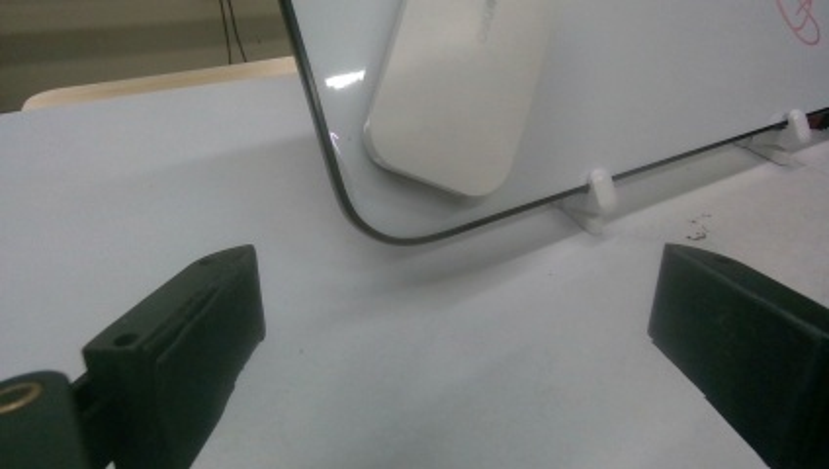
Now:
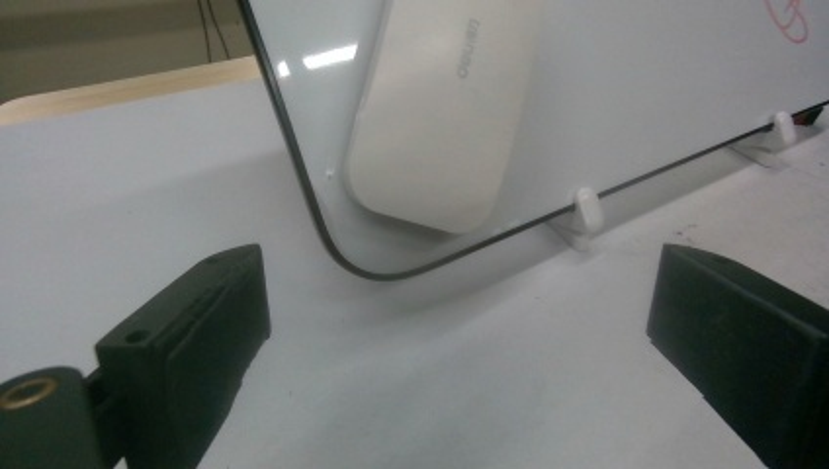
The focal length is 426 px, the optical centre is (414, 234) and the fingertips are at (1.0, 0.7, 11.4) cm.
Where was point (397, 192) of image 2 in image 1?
[417, 151]
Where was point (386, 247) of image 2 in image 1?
[404, 212]
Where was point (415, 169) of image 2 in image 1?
[435, 130]
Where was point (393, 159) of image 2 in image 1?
[414, 120]
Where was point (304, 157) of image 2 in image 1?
[327, 120]
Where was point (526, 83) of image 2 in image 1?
[543, 54]
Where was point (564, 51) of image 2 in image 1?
[579, 37]
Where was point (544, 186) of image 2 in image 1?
[558, 165]
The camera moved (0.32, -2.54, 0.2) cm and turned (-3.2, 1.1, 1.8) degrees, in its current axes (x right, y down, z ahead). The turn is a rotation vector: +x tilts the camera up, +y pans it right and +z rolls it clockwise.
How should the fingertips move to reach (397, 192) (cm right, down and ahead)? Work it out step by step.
Same point in image 1: (417, 151)
Lens distortion: small
Corrected for the turn = (417, 151) rotated by (3.2, -1.1, -1.8) degrees = (406, 126)
Disparity in y = 126 - 192 = -66 px
Pixels from centre = 126 - 234 = -108 px
Depth = (focal length * move down - pixels from centre * move ahead) / disparity = (426 * (-2.54) - (-108) * 0.2) / (-66) = (-1082.04 - (-21.6)) / (-66) = -1060.44 / (-66) = 16.1 cm
Right of the camera = (x - centre x) * depth / focal length = (397 - 414) * 16.1 / 426 = -0.6 cm
Down from the camera = (y - centre y) * depth / focal length = (192 - 234) * 16.1 / 426 = -1.6 cm
Offset = (right, down, depth) - fingertips = (-0.6, -1.6, 16.1) - (1.0, 0.7, 11.4) = (-1.6, -2.3, 4.7) cm
Between the fingers? no
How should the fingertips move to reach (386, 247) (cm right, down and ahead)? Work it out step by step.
Same point in image 1: (404, 212)
Lens distortion: small
Corrected for the turn = (404, 212) rotated by (3.2, -1.1, -1.8) degrees = (395, 188)
Disparity in y = 188 - 247 = -59 px
Pixels from centre = 188 - 234 = -46 px
Depth = (focal length * move down - pixels from centre * move ahead) / disparity = (426 * (-2.54) - (-46) * 0.2) / (-59) = (-1082.04 - (-9.2)) / (-59) = -1072.84 / (-59) = 18.2 cm
Right of the camera = (x - centre x) * depth / focal length = (386 - 414) * 18.2 / 426 = -1.2 cm
Down from the camera = (y - centre y) * depth / focal length = (247 - 234) * 18.2 / 426 = 0.6 cm
Offset = (right, down, depth) - fingertips = (-1.2, 0.6, 18.2) - (1.0, 0.7, 11.4) = (-2.2, -0.1, 6.8) cm
Between the fingers? no
